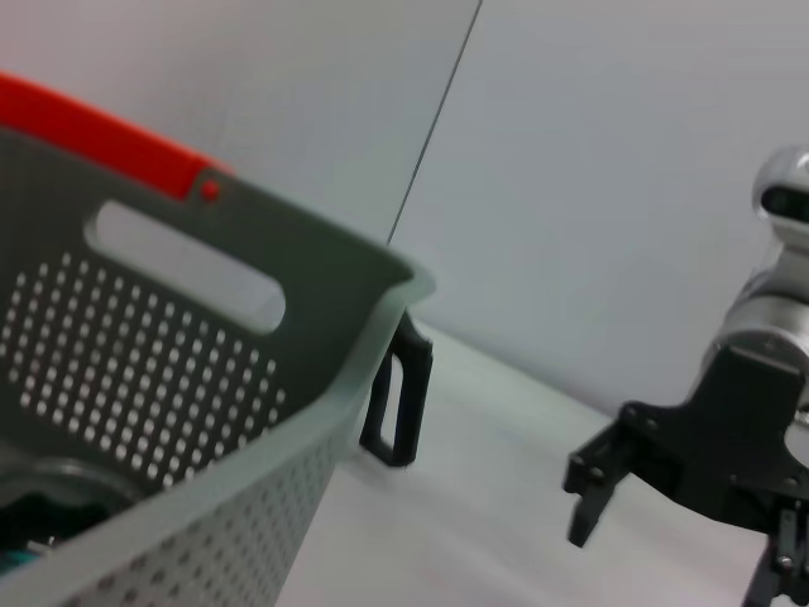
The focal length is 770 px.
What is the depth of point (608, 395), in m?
0.881
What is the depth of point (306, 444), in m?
0.215
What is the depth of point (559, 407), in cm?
82.4
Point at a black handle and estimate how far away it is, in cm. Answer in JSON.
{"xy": [411, 348], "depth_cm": 49.5}
